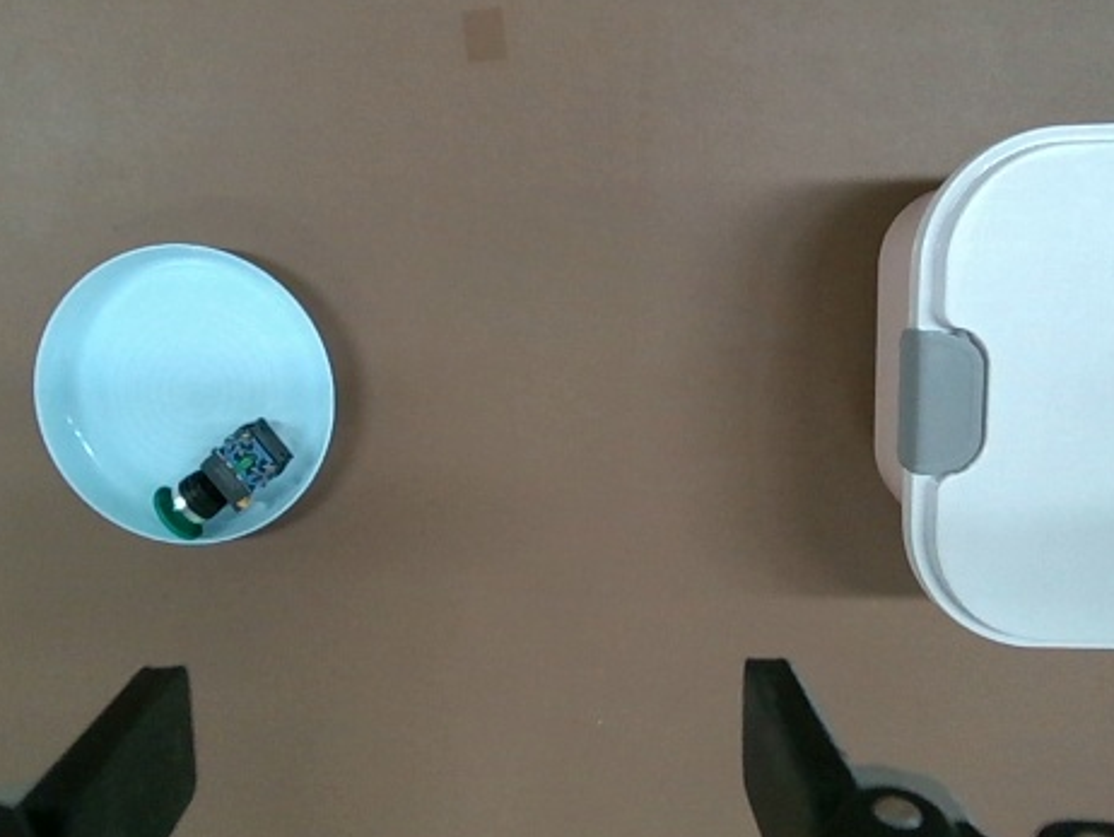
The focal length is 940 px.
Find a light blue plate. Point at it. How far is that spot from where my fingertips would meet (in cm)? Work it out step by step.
Where the fingertips would meet: pixel (474, 682), depth ~ 16.4 cm
Light blue plate: pixel (179, 343), depth ~ 57.7 cm
Ahead = object depth - fingertip depth = 57.7 - 16.4 = 41.3 cm
Right of the fingertips ~ -20.8 cm
Down from the fingertips ~ -5.3 cm
Total distance = sqrt(ahead**2 + right**2 + down**2) = sqrt(41.3**2 + (-20.8)**2 + (-5.3)**2) = 46.5 cm
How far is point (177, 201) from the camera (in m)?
0.570
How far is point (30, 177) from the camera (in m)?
0.571
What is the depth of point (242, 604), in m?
0.600
